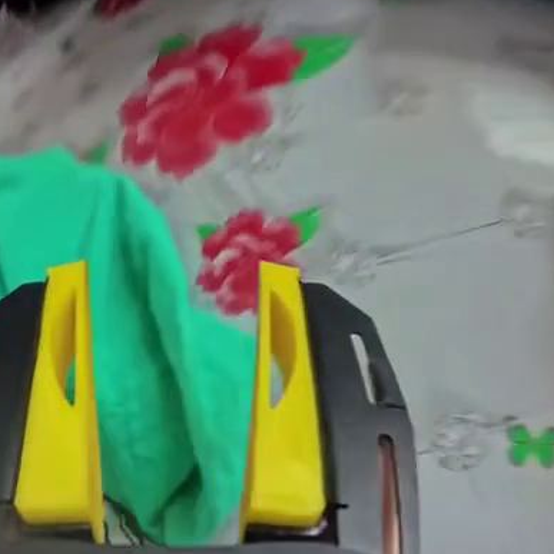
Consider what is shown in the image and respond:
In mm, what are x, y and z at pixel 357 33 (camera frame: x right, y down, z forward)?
(80, -203, 316)

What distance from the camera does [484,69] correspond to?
0.876ft

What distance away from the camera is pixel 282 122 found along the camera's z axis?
301 mm

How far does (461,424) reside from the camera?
196mm

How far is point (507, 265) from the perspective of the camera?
21.8 cm

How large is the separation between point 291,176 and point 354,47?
5.33 inches

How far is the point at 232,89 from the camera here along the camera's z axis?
0.333 metres

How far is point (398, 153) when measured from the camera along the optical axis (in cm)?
26.2

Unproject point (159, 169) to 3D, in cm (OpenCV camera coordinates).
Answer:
(-9.6, -9.2, 32.3)

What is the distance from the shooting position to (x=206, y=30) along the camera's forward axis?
384 millimetres

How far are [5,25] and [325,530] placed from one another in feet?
3.695

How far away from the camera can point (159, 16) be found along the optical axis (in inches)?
17.06

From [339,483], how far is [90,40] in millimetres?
614

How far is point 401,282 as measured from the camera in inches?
9.14

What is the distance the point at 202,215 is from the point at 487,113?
8.45 inches

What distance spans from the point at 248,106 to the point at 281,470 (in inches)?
12.08

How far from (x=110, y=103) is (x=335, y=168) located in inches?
10.57

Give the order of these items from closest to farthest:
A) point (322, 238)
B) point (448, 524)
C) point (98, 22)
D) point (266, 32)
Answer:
point (448, 524), point (322, 238), point (266, 32), point (98, 22)

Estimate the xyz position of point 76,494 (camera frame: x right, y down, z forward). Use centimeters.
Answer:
(-3.1, 3.6, 5.5)

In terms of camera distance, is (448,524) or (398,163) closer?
(448,524)

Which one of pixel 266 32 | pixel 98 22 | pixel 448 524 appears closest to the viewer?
pixel 448 524
